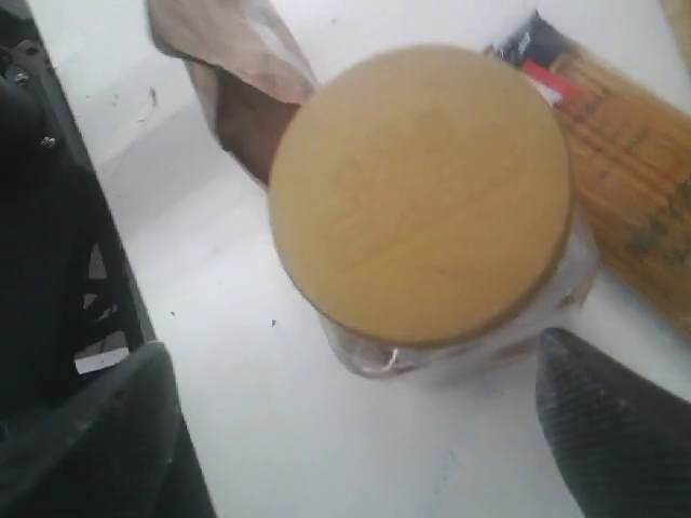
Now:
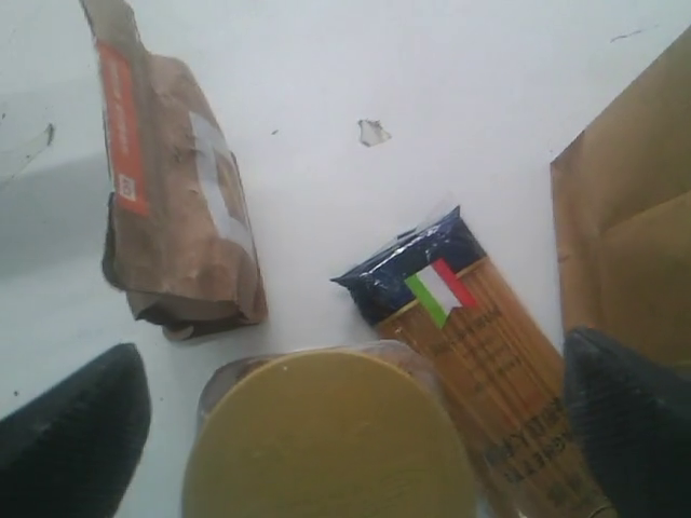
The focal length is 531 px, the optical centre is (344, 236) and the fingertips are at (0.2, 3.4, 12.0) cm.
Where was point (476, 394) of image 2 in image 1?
[603, 181]
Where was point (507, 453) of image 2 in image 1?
[657, 233]
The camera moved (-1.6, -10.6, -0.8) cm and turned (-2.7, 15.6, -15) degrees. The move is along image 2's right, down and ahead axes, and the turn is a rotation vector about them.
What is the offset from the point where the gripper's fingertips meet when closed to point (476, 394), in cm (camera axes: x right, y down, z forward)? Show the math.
Same point in image 1: (603, 181)
Lens distortion: small
With the camera's turn undone = (603, 181) rotated by (2.7, -15.6, 15) degrees = (451, 207)
Shift in y = 207 - 394 = -187 px
Pixels from centre = 207 - 236 = -29 px
Depth = (focal length · move down - pixels from centre · move ahead) / shift = (531 · (-10.6) - (-29) · (-0.8)) / (-187) = (-5628.6 - 23.2) / (-187) = -5651.8 / (-187) = 30.2 cm
Right of the camera = (x - centre x) · depth / focal length = (476 - 344) · 30.2 / 531 = 7.5 cm
Down from the camera = (y - centre y) · depth / focal length = (394 - 236) · 30.2 / 531 = 9.0 cm
From the fingertips = (right, down, depth) - fingertips = (7.5, 9.0, 30.2) - (0.2, 3.4, 12.0) = (7.3, 5.6, 18.2) cm
Between the fingers? no
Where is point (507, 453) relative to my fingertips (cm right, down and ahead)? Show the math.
Same point in image 1: (657, 233)
Lens distortion: small
With the camera's turn undone = (657, 233) rotated by (2.7, -15.6, 15) degrees = (481, 264)
Shift in y = 264 - 453 = -189 px
Pixels from centre = 264 - 236 = 28 px
Depth = (focal length · move down - pixels from centre · move ahead) / shift = (531 · (-10.6) - 28 · (-0.8)) / (-189) = (-5628.6 - (-22.4)) / (-189) = -5606.2 / (-189) = 29.7 cm
Right of the camera = (x - centre x) · depth / focal length = (507 - 344) · 29.7 / 531 = 9.1 cm
Down from the camera = (y - centre y) · depth / focal length = (453 - 236) · 29.7 / 531 = 12.1 cm
From the fingertips = (right, down, depth) - fingertips = (9.1, 12.1, 29.7) - (0.2, 3.4, 12.0) = (8.9, 8.7, 17.7) cm
Between the fingers? no
